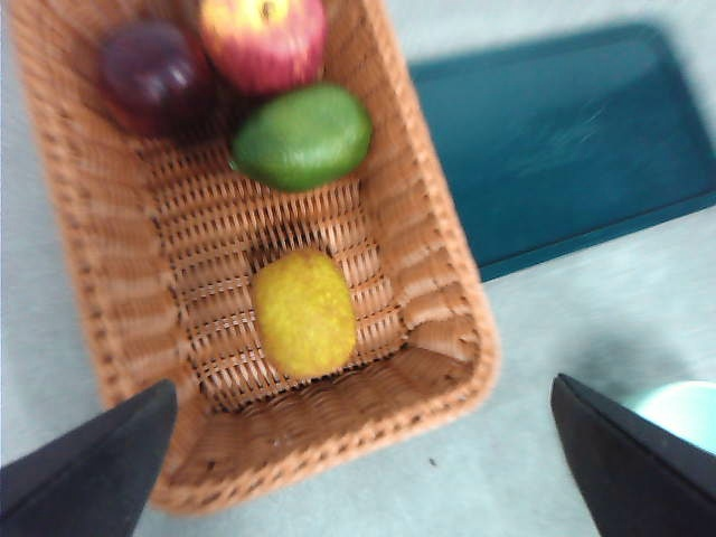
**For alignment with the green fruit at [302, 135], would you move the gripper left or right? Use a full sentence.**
To line up with the green fruit at [302, 135], the gripper must shift left.

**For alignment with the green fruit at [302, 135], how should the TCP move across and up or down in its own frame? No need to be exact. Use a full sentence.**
Aligning the claw with the green fruit at [302, 135] in the gripper's frame takes 4 cm to the left and 4 cm up.

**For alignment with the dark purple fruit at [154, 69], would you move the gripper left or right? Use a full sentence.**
To line up with the dark purple fruit at [154, 69], the gripper must shift left.

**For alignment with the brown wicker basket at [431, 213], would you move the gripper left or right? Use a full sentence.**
To line up with the brown wicker basket at [431, 213], the gripper must shift right.

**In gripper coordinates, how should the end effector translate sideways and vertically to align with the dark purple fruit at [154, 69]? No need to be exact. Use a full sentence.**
To center the dark purple fruit at [154, 69] on the tool axis, the gripper moves 11 cm to the left and 7 cm up.

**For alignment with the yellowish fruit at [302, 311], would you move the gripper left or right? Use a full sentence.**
To line up with the yellowish fruit at [302, 311], the gripper must shift left.

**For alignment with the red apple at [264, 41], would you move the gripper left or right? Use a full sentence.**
To line up with the red apple at [264, 41], the gripper must shift left.

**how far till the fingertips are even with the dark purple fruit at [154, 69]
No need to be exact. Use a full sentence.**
For the fingertips to be even with the dark purple fruit at [154, 69], the arm must advance 18 cm.

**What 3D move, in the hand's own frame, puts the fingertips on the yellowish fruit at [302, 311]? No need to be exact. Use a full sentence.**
The TCP reaches the yellowish fruit at [302, 311] after a tool-frame translation of 3 cm to the left, 4 cm down and 13 cm forward.

